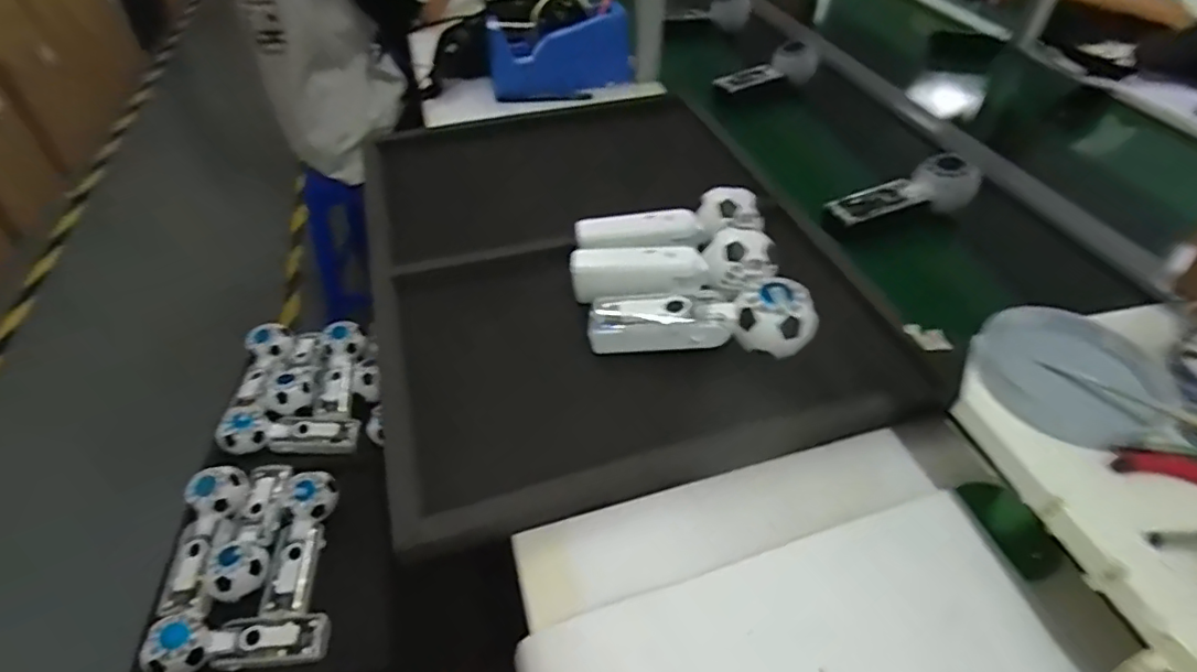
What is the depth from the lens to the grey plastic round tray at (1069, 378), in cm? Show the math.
Edge pixels: (973, 337), (1196, 449)
Actual size across the view ~ 15.5 cm
Size in the image = sqrt((1196 - 973)**2 + (449 - 337)**2) = 250 px
Focal length ~ 620 px
Depth = focal length * actual size / size in the image = 620 * 15.5 / 250 = 38.4 cm
